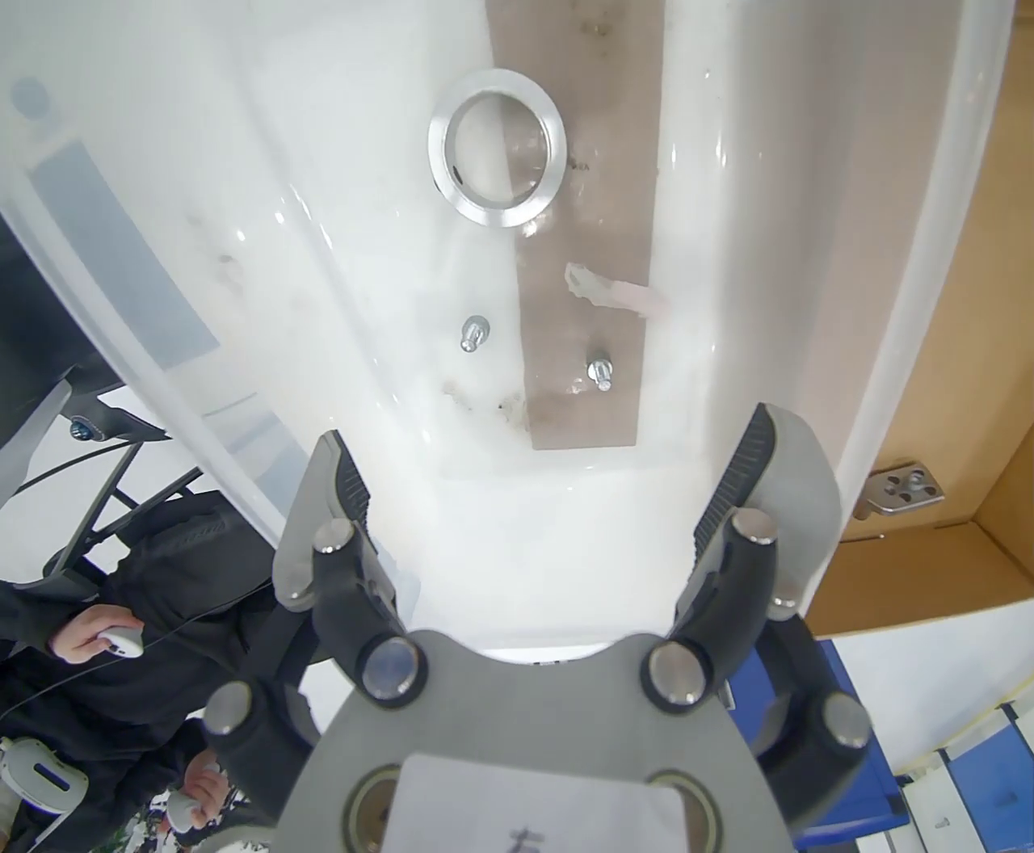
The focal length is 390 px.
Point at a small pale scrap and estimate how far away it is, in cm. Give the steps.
Pixel: (618, 294)
Opposite edges: (564, 278), (667, 310)
Size in pixels = sqrt((667 - 564)^2 + (310 - 278)^2) = 108 px
Real size ≈ 5.1 cm
Depth = focal length * real size / size in pixels = 390 * 5.1 / 108 = 18.4 cm
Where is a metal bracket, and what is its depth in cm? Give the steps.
Pixel: (899, 489)
Opposite edges: (886, 468), (901, 513)
Size in pixels = sqrt((901 - 886)^2 + (513 - 468)^2) = 47 px
Real size ≈ 2.7 cm
Depth = focal length * real size / size in pixels = 390 * 2.7 / 47 = 22.4 cm
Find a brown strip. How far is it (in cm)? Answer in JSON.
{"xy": [582, 241], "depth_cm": 16.7}
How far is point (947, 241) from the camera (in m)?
0.076
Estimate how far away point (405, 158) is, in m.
0.149
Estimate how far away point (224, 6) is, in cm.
11.6
